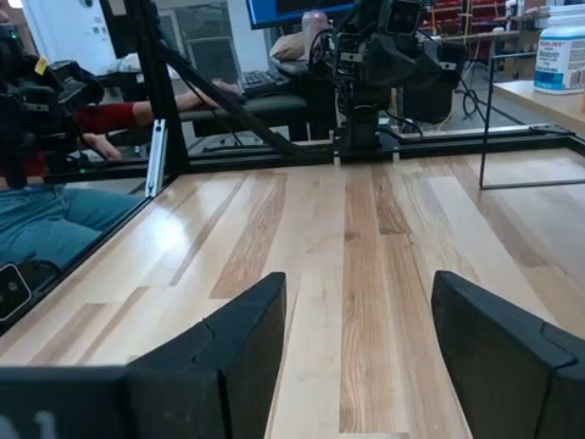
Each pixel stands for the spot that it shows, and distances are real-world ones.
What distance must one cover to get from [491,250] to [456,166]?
26.6 centimetres

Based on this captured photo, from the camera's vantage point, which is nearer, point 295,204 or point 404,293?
point 404,293

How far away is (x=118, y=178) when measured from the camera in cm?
75.9

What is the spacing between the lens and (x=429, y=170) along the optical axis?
0.630m

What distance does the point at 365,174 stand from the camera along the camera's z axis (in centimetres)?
64.8

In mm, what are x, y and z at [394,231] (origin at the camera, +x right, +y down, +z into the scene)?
(123, 14, 468)

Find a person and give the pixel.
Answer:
(37,222)

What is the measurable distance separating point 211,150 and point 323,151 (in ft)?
0.786

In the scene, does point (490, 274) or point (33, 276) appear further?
point (33, 276)

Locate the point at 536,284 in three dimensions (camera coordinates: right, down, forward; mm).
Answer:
(226, 60, 345)

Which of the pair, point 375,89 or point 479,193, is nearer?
point 479,193

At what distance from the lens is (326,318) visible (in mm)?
345

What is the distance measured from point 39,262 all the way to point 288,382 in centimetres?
34.4

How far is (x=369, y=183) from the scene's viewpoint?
61.3 centimetres

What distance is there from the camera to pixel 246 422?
73mm

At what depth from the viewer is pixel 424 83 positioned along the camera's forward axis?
0.510 metres

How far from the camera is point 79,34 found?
9.062 feet

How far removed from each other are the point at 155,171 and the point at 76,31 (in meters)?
2.667
